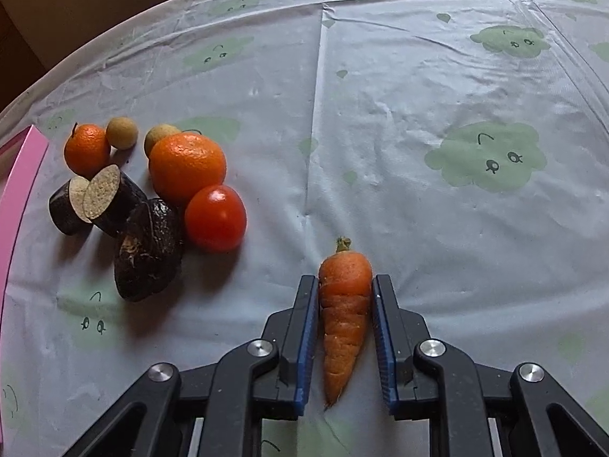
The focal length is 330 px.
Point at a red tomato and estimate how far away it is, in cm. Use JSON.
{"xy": [216, 218], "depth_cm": 12.8}
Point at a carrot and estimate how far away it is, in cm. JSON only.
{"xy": [343, 307], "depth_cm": 10.9}
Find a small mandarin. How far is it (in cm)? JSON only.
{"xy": [86, 148], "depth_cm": 17.3}
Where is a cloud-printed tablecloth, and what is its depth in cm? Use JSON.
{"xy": [452, 94], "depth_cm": 17.4}
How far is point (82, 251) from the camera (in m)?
0.156
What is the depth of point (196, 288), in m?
0.134
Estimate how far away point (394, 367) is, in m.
0.072
